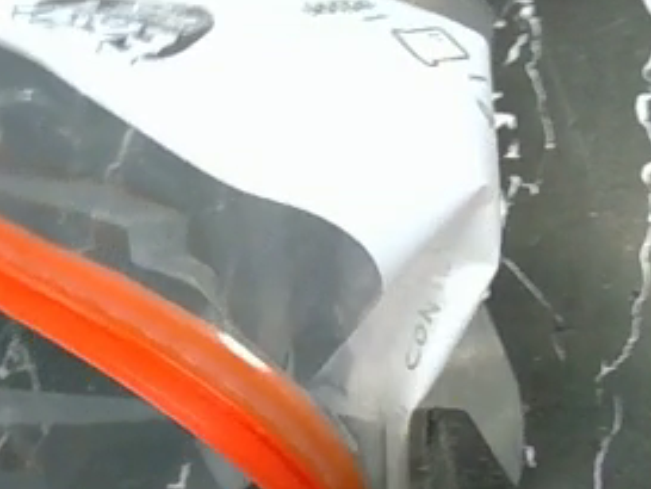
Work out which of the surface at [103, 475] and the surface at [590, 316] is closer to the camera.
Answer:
The surface at [590, 316]
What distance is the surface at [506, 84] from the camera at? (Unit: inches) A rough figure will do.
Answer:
15 in
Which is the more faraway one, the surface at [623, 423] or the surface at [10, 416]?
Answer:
The surface at [10, 416]
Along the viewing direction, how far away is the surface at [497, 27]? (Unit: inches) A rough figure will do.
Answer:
15 in
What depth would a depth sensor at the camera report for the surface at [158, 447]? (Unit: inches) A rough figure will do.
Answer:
16 in
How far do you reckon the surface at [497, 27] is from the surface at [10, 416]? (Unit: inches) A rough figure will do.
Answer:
10 in
